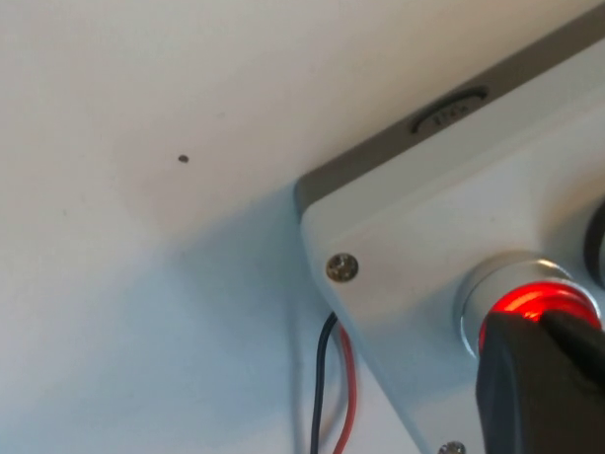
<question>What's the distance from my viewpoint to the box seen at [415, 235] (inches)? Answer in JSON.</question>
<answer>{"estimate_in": 4.9}</answer>
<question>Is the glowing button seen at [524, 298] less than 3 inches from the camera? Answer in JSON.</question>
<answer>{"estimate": false}</answer>
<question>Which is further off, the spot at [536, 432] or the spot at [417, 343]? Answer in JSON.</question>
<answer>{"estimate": "spot at [417, 343]"}</answer>
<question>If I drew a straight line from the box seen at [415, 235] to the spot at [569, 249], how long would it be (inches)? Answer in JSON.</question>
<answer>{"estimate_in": 1.3}</answer>
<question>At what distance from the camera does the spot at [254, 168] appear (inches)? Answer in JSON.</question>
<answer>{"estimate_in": 7.3}</answer>
